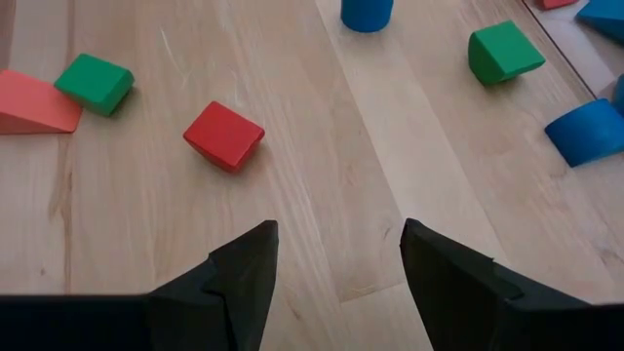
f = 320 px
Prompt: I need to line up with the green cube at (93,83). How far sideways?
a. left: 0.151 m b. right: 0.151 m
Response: a

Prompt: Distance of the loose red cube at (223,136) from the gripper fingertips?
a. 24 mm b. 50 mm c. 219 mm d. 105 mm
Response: d

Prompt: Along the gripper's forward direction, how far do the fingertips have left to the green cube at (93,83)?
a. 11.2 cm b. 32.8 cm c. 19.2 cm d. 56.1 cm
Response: a

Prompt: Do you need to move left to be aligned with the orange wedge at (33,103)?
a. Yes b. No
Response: a

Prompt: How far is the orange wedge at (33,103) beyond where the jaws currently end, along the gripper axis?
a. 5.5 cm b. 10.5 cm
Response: b

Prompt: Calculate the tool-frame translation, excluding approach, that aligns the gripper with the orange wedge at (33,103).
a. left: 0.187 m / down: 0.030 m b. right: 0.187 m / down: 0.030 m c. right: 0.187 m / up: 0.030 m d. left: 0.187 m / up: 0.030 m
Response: d

